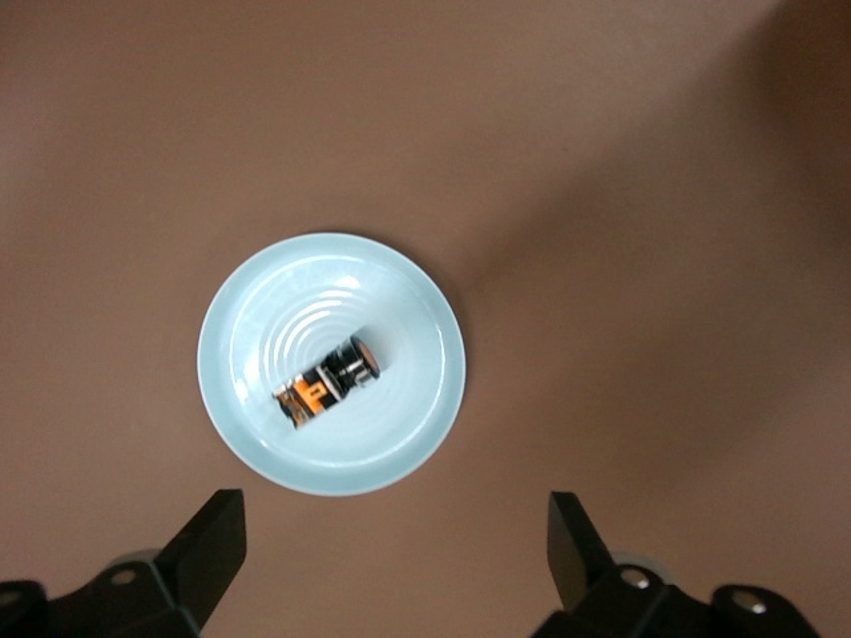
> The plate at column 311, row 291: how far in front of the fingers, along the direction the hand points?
approx. 20.3 cm
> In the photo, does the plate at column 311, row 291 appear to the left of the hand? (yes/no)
yes
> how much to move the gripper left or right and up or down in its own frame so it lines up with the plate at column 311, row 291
left 7.2 cm, up 6.8 cm
